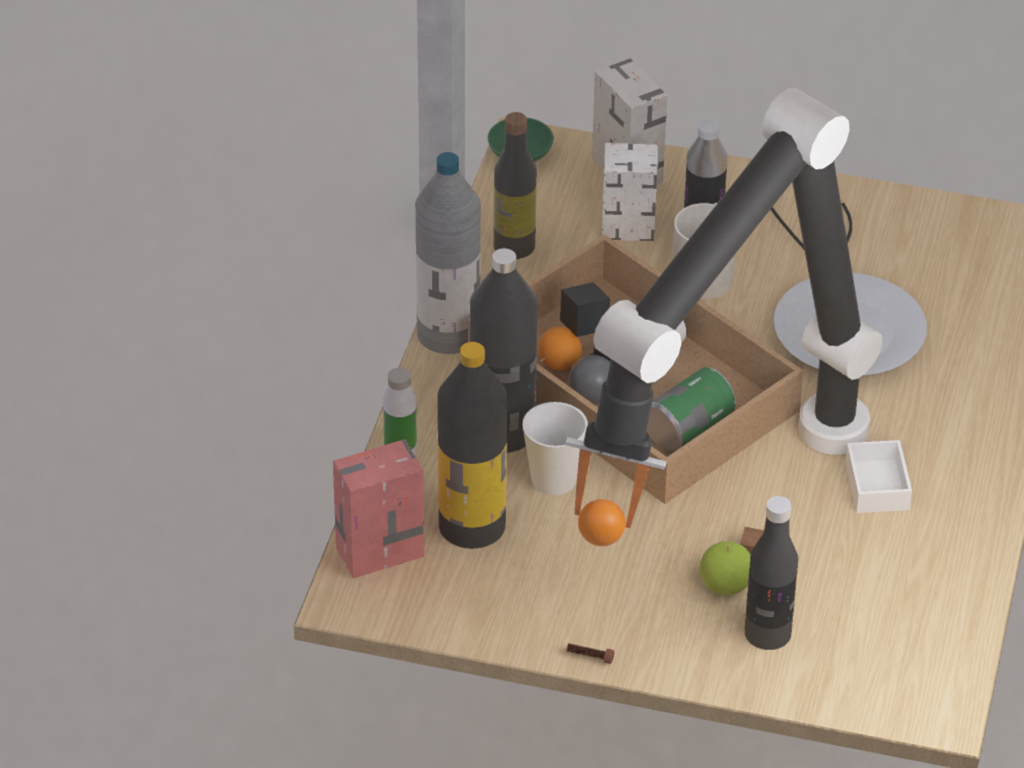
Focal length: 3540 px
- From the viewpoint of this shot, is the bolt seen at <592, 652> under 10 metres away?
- yes
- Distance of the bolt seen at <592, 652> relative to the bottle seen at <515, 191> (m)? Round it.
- 0.8 metres
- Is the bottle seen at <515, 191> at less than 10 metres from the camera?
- yes
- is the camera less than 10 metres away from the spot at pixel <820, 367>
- yes
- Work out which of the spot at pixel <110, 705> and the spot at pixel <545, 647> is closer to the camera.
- the spot at pixel <545, 647>
